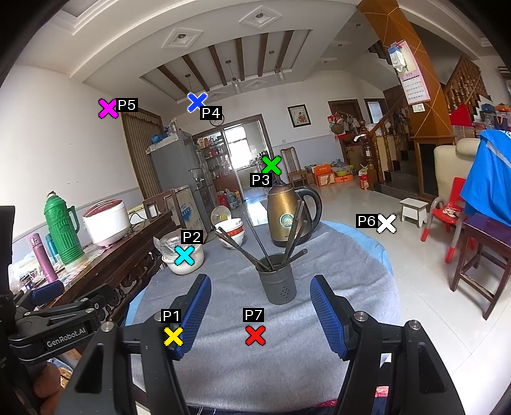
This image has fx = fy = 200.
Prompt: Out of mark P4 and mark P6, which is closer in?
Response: Mark P6

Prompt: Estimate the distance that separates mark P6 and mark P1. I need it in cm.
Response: 223 centimeters

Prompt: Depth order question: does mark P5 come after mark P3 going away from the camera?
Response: No

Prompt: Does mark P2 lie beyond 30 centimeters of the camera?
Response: Yes

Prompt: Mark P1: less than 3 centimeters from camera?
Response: No

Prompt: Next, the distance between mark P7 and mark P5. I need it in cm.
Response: 308 centimeters

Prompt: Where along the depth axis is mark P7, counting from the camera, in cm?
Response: 36 centimeters

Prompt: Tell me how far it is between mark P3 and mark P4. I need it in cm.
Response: 244 centimeters

